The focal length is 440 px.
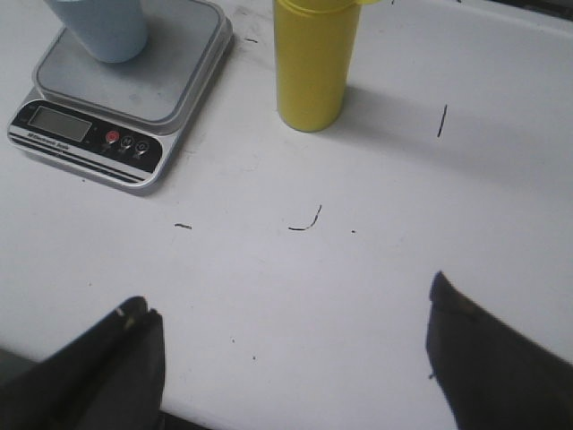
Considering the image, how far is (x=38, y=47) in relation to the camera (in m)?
0.457

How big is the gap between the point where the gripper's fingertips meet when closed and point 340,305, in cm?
24.9

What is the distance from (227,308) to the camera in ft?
1.168

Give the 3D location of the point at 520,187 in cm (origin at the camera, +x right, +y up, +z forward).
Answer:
(21.2, 1.5, 39.9)

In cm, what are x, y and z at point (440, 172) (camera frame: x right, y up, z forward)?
(14.3, 2.9, 40.5)

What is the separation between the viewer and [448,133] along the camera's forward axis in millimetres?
421

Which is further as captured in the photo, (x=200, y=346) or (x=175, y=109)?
(x=175, y=109)

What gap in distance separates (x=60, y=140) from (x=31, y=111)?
43 millimetres

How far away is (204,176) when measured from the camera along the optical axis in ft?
1.316

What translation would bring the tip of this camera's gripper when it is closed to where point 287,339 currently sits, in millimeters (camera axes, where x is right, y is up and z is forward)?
(0, -74, 230)

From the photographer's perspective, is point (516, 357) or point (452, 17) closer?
point (516, 357)

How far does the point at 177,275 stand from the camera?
366 mm

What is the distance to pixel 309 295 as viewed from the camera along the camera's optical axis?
0.360m

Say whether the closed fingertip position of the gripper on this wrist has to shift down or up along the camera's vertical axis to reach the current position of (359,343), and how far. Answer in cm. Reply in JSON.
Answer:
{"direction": "down", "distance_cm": 7.6}

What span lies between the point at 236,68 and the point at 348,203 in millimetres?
181

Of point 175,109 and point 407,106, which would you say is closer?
point 175,109

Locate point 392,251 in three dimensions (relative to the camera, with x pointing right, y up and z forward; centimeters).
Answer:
(9.3, -4.0, 37.5)

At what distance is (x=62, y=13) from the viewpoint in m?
0.339

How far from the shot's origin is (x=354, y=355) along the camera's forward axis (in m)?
0.342

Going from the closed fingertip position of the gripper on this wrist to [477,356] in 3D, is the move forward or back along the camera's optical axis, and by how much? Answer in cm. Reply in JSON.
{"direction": "back", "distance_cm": 2.8}

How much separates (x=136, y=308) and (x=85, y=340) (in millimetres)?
15

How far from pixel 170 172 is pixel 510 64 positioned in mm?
355

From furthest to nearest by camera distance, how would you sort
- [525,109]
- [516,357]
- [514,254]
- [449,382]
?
[525,109] > [514,254] > [449,382] > [516,357]

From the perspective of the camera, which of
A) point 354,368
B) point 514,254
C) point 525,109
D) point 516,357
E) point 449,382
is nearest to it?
point 516,357

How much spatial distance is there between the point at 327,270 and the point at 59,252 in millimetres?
225

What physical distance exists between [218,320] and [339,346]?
0.320ft

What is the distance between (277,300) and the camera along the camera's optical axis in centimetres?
35.9
